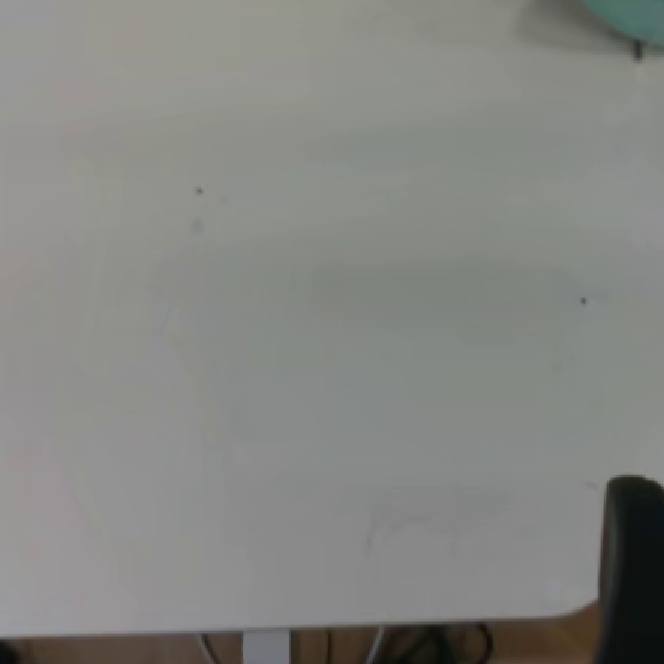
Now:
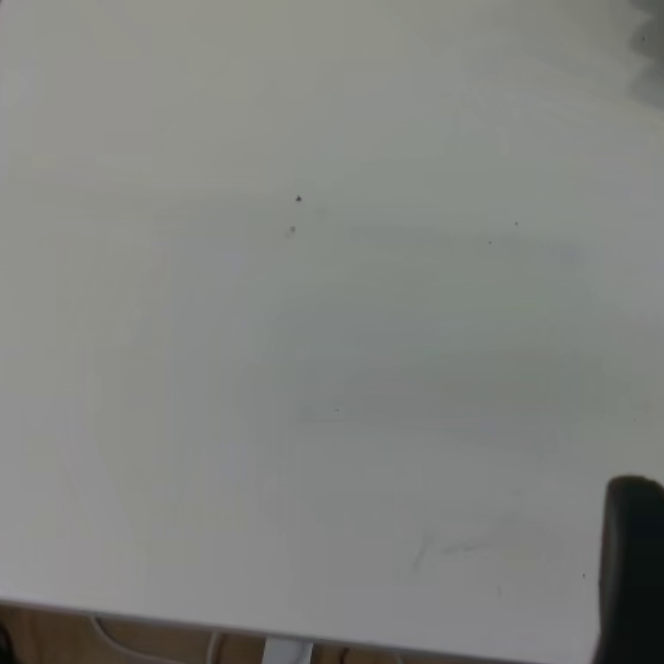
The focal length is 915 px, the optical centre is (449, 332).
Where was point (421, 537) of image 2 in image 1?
[376, 517]
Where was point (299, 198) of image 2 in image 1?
[203, 192]
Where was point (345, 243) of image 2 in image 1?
[256, 236]
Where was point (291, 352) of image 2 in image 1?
[221, 356]
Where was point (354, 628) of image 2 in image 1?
[325, 614]
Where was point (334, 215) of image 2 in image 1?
[241, 207]
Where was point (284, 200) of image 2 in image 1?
[187, 199]
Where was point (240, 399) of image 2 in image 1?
[178, 410]
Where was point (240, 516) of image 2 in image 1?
[198, 525]
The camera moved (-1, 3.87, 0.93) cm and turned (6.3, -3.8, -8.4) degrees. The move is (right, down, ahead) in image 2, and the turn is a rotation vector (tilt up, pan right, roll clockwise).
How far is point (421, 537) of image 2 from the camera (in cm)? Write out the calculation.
In image 1: (376, 517)
Lens distortion: small
With the camera's turn undone = (376, 517) rotated by (-6.3, 3.8, 8.4) degrees = (401, 615)
Disparity in y = 615 - 537 = 78 px
Pixels from centre = 615 - 332 = 283 px
Depth = (focal length × move down - pixels from centre × move ahead) / disparity = (915 × 3.87 - 283 × 0.93) / 78 = (3541.05 - 263.19) / 78 = 3277.86 / 78 = 42.0 cm
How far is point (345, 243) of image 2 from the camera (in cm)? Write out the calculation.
In image 1: (256, 236)
Lens distortion: small
With the camera's turn undone = (256, 236) rotated by (-6.3, 3.8, 8.4) degrees = (328, 315)
Disparity in y = 315 - 243 = 72 px
Pixels from centre = 315 - 332 = -17 px
Depth = (focal length × move down - pixels from centre × move ahead) / disparity = (915 × 3.87 - (-17) × 0.93) / 72 = (3541.05 - (-15.81)) / 72 = 3556.86 / 72 = 49.4 cm
